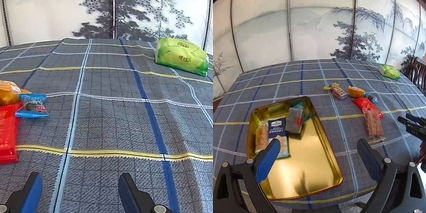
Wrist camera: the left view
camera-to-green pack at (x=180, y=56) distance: 0.364m
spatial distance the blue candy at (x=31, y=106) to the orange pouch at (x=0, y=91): 0.057m
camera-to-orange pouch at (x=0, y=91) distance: 0.205m
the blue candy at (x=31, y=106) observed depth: 0.201m
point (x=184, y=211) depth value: 0.119m
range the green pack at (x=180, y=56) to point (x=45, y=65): 0.312m
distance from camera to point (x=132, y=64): 0.381m
